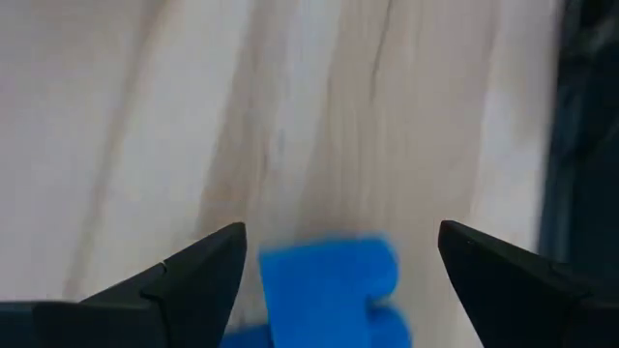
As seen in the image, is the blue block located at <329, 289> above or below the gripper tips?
Below.
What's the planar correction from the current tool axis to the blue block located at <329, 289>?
0.3cm to the left, 3.2cm down.
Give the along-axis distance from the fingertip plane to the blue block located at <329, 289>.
0.8cm.
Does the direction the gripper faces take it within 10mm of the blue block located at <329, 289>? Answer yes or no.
No.
